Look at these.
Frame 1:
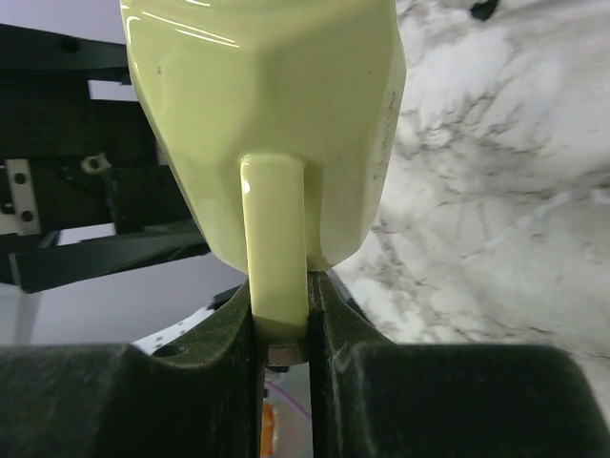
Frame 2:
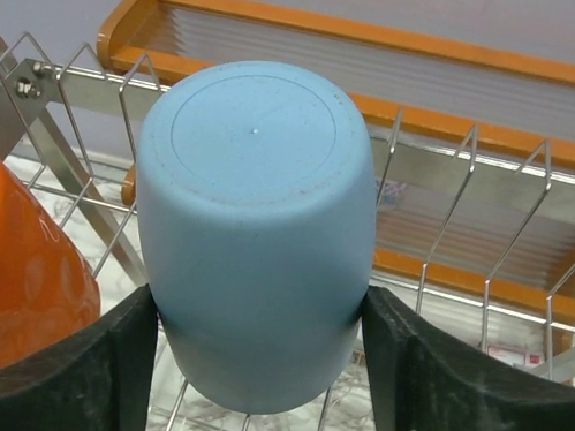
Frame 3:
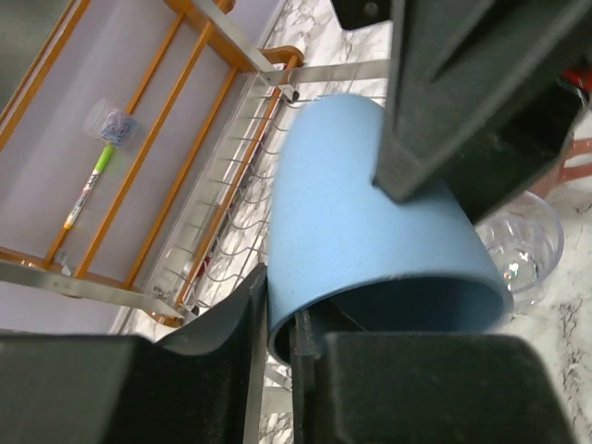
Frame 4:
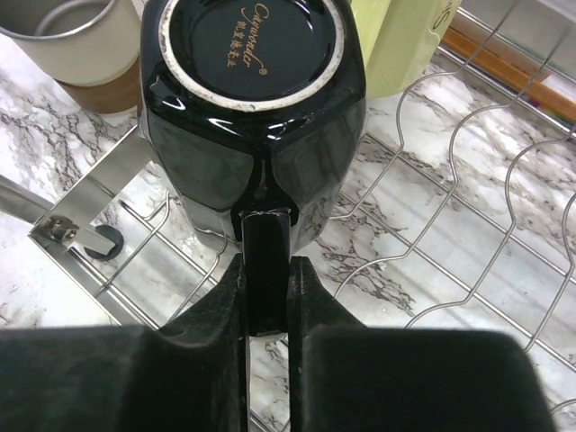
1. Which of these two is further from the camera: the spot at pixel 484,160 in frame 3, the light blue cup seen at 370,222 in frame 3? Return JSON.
{"estimate": "spot at pixel 484,160 in frame 3"}
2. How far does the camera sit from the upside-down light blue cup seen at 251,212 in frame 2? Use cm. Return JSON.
{"estimate_cm": 9.1}
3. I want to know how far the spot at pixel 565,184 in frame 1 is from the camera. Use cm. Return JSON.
{"estimate_cm": 18.8}
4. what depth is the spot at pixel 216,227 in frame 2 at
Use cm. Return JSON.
{"estimate_cm": 9.2}
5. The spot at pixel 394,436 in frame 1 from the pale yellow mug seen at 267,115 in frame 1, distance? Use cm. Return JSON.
{"estimate_cm": 6.7}
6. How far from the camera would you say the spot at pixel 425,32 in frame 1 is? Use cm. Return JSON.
{"estimate_cm": 32.6}
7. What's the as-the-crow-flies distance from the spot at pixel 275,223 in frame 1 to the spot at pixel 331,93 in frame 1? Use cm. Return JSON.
{"estimate_cm": 3.2}
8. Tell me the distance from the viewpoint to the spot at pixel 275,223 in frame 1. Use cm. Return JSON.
{"estimate_cm": 9.1}
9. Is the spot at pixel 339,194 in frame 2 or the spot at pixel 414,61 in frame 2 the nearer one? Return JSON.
{"estimate": "spot at pixel 339,194 in frame 2"}
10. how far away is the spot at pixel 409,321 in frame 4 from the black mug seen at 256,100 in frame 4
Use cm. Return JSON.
{"estimate_cm": 18.9}
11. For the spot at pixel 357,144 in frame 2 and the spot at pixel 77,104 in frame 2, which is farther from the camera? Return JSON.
{"estimate": "spot at pixel 77,104 in frame 2"}
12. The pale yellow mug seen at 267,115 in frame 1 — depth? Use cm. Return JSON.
{"estimate_cm": 8.0}
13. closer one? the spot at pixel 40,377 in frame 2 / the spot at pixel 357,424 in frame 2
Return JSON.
{"estimate": "spot at pixel 40,377 in frame 2"}
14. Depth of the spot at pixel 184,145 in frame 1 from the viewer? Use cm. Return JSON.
{"estimate_cm": 9.1}
